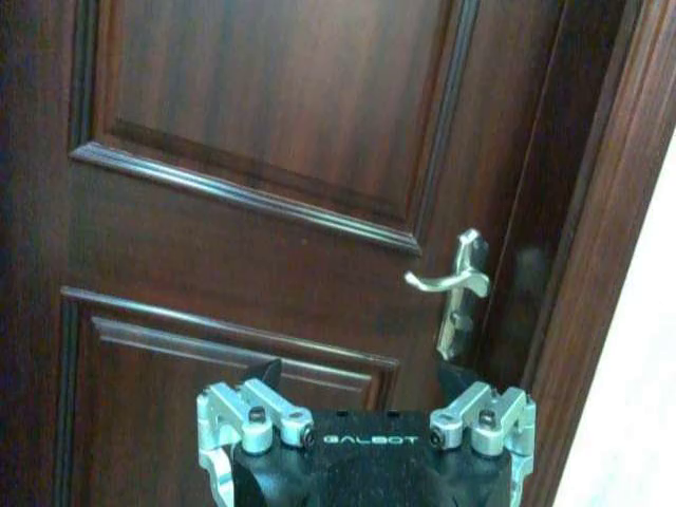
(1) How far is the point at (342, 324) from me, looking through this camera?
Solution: 49.6 centimeters.
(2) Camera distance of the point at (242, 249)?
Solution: Estimated at 45.9 centimeters.
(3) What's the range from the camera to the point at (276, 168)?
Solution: 44.7 centimeters or so.
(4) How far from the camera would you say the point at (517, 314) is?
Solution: The point at (517, 314) sits about 45.7 centimeters away.
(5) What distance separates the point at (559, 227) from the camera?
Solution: The depth is 41.2 centimeters.
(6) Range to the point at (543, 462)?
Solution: Close to 42.7 centimeters.
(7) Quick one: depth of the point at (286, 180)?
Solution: 45.1 centimeters, roughly.
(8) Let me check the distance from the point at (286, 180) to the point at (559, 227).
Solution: I'd say 34.0 centimeters.
